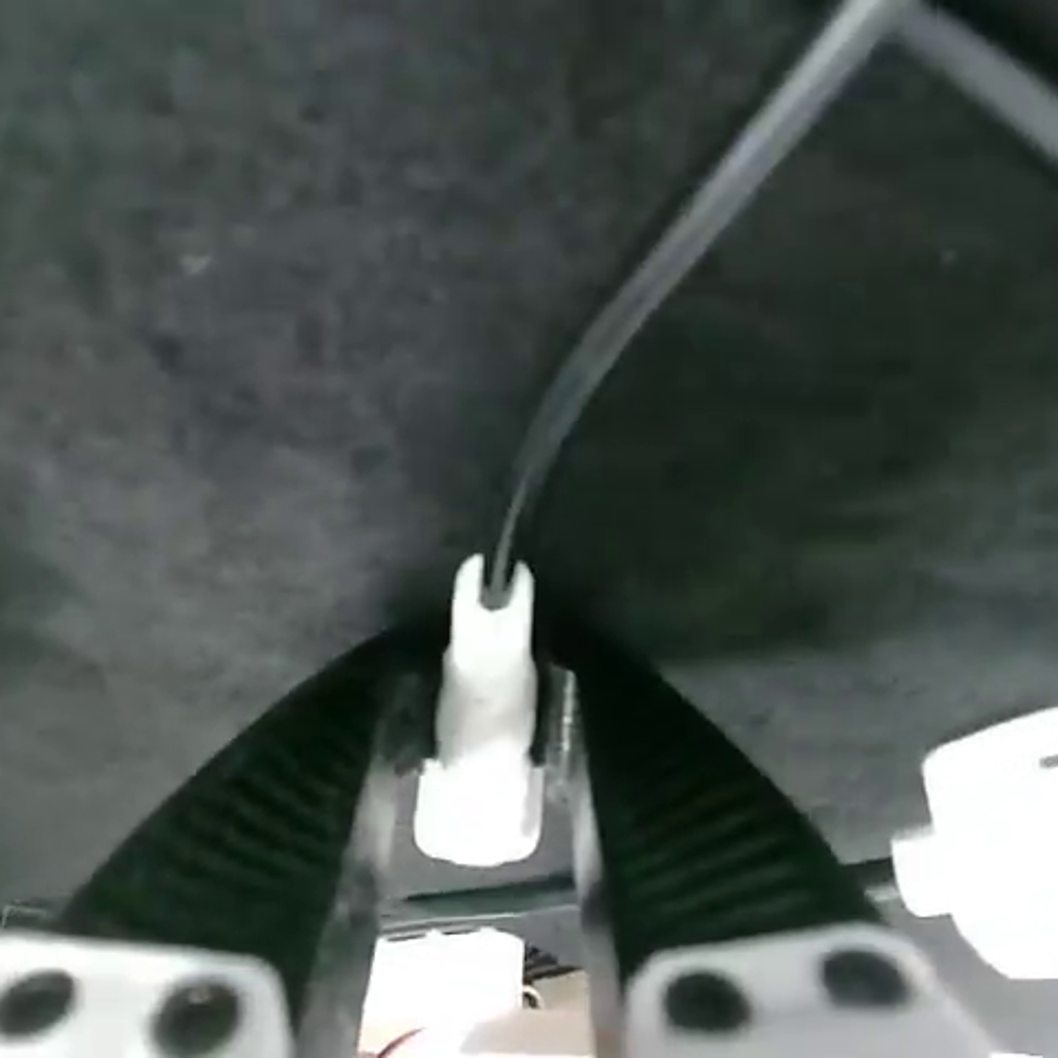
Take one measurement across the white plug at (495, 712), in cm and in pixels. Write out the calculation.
Physical span ≈ 1.2 cm
Edges: (436, 708), (537, 716)
Apparent span = sqrt((537 - 436)^2 + (716 - 708)^2) = 101 px
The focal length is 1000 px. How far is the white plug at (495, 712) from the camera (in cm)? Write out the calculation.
Depth = focal length * physical span / apparent span = 1000 * 1.2 / 101 = 11.9 cm
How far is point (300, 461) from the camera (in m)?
0.091
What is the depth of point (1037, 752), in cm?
12.8
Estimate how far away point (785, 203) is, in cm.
6.7
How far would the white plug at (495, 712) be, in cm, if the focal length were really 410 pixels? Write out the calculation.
Depth = focal length * physical span / apparent span = 410 * 1.2 / 101 = 4.9 cm
